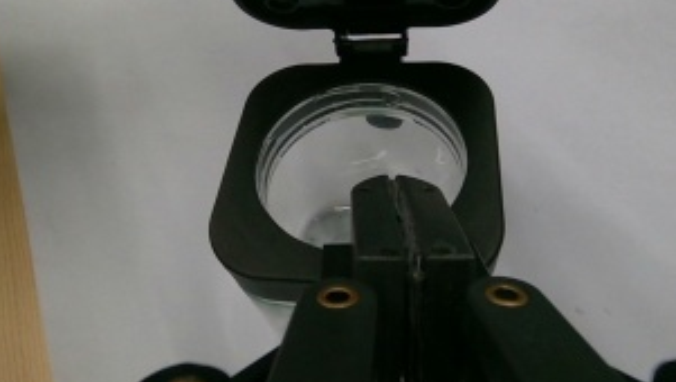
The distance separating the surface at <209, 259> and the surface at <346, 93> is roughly 11 cm.
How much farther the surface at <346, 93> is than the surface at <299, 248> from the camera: 4 cm.
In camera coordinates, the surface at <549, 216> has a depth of 21 cm.
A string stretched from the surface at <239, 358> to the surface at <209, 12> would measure 22 cm.
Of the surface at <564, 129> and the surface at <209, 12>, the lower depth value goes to the surface at <564, 129>.
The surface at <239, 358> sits 19 cm from the camera.
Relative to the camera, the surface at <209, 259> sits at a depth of 21 cm.
